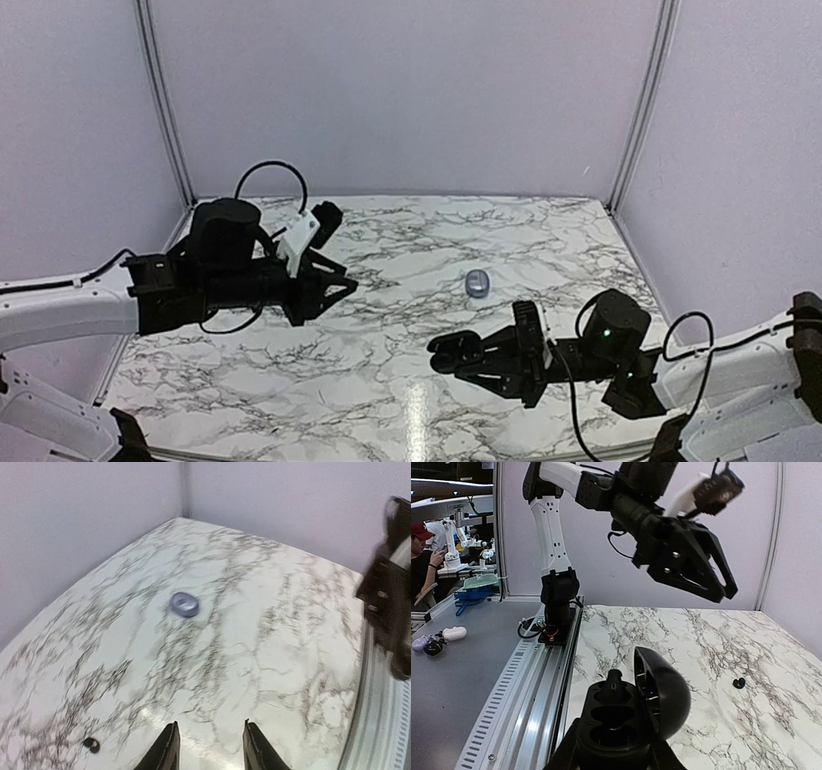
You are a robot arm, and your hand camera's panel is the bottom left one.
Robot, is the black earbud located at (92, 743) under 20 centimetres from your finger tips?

no

